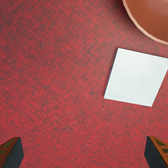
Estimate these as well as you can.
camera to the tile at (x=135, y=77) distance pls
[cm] 25.5 centimetres
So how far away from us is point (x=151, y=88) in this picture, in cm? 26.4 centimetres
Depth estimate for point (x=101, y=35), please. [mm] 235 millimetres
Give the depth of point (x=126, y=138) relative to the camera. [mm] 313 millimetres
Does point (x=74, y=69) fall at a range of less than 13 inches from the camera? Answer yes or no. yes
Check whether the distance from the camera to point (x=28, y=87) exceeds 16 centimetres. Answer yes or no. yes
